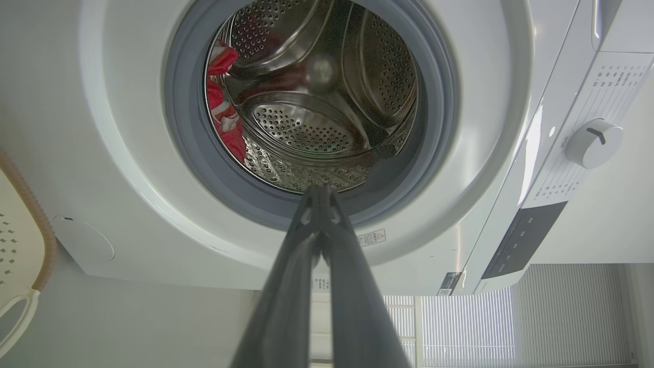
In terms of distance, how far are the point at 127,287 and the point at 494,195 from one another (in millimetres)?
815

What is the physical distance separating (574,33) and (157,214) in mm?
547

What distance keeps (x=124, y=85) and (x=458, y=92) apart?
0.385 m

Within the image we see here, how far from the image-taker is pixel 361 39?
0.581m

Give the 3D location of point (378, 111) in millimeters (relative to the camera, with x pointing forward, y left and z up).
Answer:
(670, -142, 176)

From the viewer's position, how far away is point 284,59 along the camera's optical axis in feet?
2.049

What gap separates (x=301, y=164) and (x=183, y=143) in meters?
0.440

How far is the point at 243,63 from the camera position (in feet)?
2.091

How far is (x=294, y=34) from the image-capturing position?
593 mm

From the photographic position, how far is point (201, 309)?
963mm

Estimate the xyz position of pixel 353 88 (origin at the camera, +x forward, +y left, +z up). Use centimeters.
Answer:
(64.7, -7.2, 22.9)

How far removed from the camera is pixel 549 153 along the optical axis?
0.296 metres

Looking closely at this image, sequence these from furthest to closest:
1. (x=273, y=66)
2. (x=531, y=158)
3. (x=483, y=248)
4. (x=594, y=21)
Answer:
(x=273, y=66)
(x=483, y=248)
(x=531, y=158)
(x=594, y=21)

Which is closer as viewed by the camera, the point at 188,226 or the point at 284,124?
the point at 188,226

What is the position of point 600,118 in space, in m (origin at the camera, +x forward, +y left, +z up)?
(0.274, -0.317, 0.069)

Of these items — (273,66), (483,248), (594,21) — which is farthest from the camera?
(273,66)

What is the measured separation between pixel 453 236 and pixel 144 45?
0.461 m

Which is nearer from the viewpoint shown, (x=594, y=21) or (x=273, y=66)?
(x=594, y=21)

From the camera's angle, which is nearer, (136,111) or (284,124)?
(136,111)

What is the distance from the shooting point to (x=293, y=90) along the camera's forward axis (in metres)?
0.668

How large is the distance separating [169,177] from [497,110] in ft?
1.417

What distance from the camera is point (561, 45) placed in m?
0.233

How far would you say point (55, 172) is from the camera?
342 millimetres
